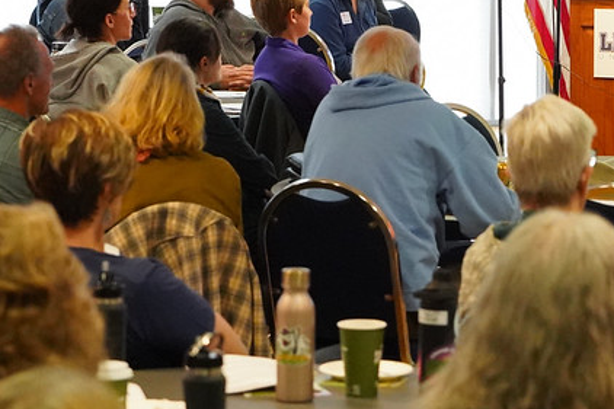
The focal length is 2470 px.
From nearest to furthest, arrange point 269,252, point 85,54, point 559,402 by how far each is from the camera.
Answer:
1. point 559,402
2. point 269,252
3. point 85,54

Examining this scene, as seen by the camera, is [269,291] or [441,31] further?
[441,31]

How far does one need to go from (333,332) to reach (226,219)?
865mm

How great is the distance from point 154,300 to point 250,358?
29 centimetres

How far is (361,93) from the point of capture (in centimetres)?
717

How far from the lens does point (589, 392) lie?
9.18 feet

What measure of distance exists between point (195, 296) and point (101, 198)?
264 mm

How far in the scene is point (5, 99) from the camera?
7.17 meters

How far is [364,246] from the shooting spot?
6296mm

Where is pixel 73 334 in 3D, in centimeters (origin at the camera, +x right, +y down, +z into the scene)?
(-27, 15, 290)

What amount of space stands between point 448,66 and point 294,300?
15517mm

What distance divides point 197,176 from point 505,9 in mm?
13459

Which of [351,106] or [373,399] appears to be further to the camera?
[351,106]

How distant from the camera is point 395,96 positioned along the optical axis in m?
7.13

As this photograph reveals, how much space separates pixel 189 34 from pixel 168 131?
201 centimetres

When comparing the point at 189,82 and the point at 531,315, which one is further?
the point at 189,82

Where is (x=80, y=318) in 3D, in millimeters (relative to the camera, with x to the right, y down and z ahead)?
(-268, 134, 2926)

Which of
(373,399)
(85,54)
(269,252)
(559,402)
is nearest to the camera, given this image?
(559,402)

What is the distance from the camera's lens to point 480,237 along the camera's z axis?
5026 millimetres

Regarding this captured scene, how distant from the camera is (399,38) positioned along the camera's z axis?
7.32 metres

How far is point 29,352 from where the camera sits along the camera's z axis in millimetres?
2839

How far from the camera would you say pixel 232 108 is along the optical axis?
410 inches

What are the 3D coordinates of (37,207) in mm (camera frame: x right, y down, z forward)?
(-343, 4, 3131)
